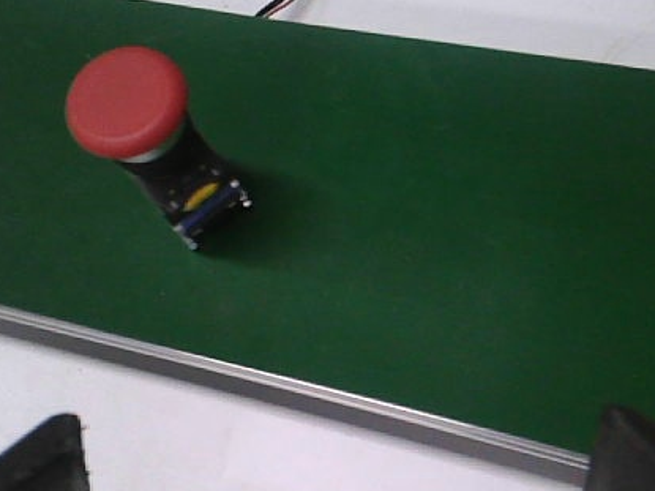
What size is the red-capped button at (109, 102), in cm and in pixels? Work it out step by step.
Real size ≈ 3.4 cm
Opposite edges: (67, 102), (187, 102)
Apparent size = 187 - 67 = 120 px
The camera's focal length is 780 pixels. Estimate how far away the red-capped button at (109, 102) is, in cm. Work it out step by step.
Depth = focal length * real size / apparent size = 780 * 3.4 / 120 = 22.1 cm
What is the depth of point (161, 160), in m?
0.235
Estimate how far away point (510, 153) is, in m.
0.292
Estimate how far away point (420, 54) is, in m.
0.313
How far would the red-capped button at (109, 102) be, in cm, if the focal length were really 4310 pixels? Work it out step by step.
Depth = focal length * real size / apparent size = 4310 * 3.4 / 120 = 122.1 cm
